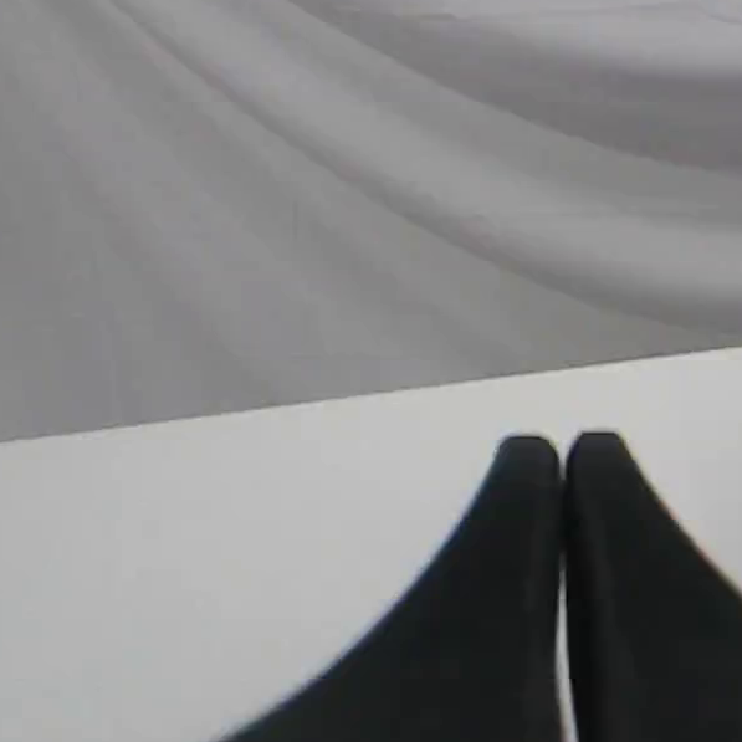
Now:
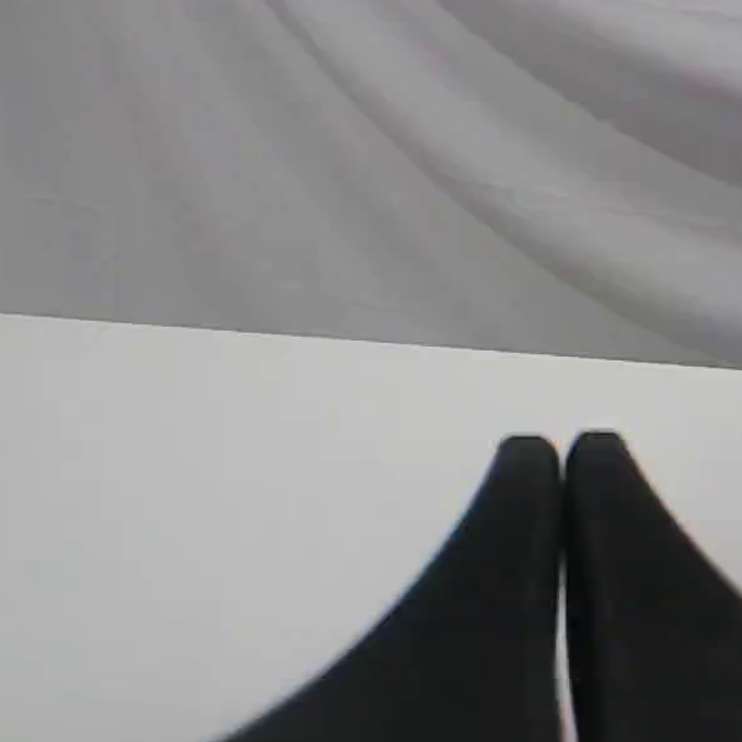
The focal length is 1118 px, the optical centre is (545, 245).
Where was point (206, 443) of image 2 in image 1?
[224, 530]
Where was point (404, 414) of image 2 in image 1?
[413, 461]
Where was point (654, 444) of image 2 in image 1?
[654, 440]
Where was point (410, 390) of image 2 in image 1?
[415, 436]
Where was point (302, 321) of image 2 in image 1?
[310, 385]
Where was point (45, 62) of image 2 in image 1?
[7, 186]
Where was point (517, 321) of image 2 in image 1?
[519, 341]
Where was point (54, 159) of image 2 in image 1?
[35, 278]
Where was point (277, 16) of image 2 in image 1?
[224, 94]
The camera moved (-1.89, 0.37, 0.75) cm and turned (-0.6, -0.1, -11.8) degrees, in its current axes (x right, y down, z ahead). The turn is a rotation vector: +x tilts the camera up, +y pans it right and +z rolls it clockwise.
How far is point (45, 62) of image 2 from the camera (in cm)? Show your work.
Match in image 1: (7, 186)
Lens distortion: small
With the camera's turn undone = (7, 186) rotated by (0.6, 0.1, 11.8) degrees = (33, 66)
Parallax in x = 33 - 45 = -12 px
Pixels from centre = 33 - 545 = -512 px
Depth = (focal length * move right - pixels from centre * move ahead) / parallax = (1118 * (-1.89) - (-512) * 0.75) / (-12) = (-2113.02 - (-384)) / (-12) = -1729.02 / (-12) = 144.1 cm
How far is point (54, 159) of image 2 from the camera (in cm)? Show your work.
Match in image 1: (35, 278)
Lens distortion: small
With the camera's turn undone = (35, 278) rotated by (0.6, 0.1, 11.8) degrees = (42, 162)
Parallax in x = 42 - 54 = -12 px
Pixels from centre = 42 - 545 = -503 px
Depth = (focal length * move right - pixels from centre * move ahead) / parallax = (1118 * (-1.89) - (-503) * 0.75) / (-12) = (-2113.02 - (-377.25)) / (-12) = -1735.77 / (-12) = 144.6 cm
